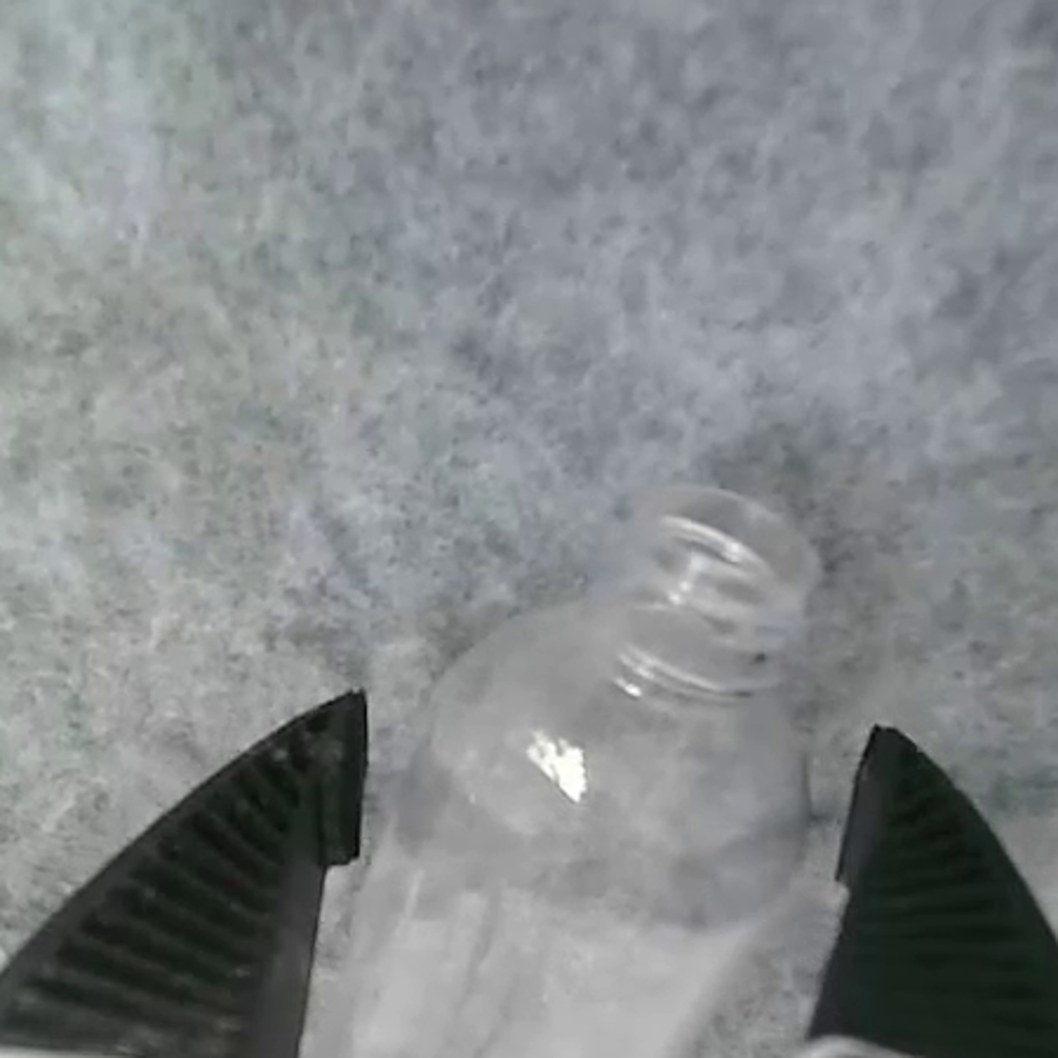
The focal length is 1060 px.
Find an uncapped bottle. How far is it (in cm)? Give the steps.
Position in the image: (610, 824)
Edges: (409, 771), (776, 904)
Span in pixels = sqrt((776 - 409)**2 + (904 - 771)**2) = 390 px
Real span ~ 5.1 cm
Depth = focal length * real span / span in pixels = 1060 * 5.1 / 390 = 13.9 cm
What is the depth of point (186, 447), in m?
0.121
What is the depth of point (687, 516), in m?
0.120
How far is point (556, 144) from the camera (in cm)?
10.4
